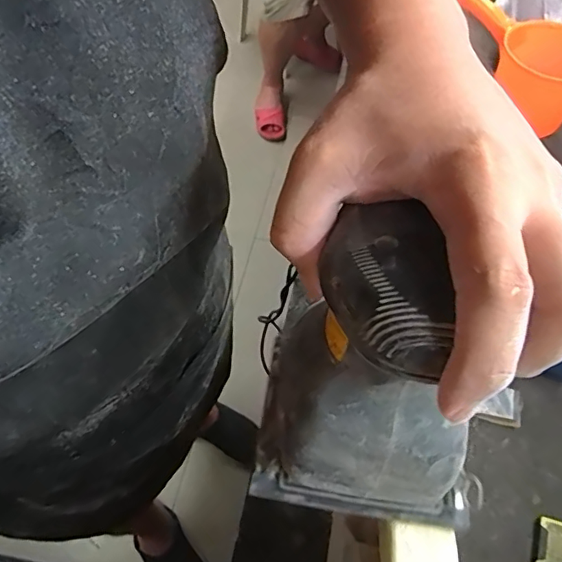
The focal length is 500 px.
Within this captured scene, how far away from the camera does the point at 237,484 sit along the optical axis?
1265 millimetres

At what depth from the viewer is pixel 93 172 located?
0.219 meters

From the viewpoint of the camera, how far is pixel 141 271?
0.795 ft

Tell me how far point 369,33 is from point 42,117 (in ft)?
0.481

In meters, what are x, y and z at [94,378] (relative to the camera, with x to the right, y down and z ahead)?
(-0.104, 0.054, 0.277)

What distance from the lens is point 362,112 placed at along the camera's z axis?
204mm

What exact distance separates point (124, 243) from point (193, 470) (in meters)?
1.155

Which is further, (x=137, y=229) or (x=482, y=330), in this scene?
(x=137, y=229)

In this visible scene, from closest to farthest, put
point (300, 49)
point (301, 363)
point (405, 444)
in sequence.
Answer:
point (405, 444) → point (301, 363) → point (300, 49)

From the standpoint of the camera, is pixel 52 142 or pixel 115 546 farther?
pixel 115 546

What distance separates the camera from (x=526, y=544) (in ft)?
1.728

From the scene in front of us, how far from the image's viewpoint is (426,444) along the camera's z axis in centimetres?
22.3

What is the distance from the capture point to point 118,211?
23.6 cm

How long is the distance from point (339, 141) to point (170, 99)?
8.3 centimetres

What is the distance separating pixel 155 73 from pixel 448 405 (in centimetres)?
17.9

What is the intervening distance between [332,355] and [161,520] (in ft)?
3.463

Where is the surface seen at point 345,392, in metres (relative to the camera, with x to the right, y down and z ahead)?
(0.029, 0.050, 0.223)

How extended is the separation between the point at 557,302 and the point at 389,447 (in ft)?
0.308

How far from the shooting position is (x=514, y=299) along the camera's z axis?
0.509 ft

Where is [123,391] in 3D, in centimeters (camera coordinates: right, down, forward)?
(-10.4, 7.2, 32.8)

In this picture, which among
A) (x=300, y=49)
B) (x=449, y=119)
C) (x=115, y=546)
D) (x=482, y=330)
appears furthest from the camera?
(x=300, y=49)

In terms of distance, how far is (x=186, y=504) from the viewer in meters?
1.228

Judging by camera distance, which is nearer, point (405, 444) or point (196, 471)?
point (405, 444)
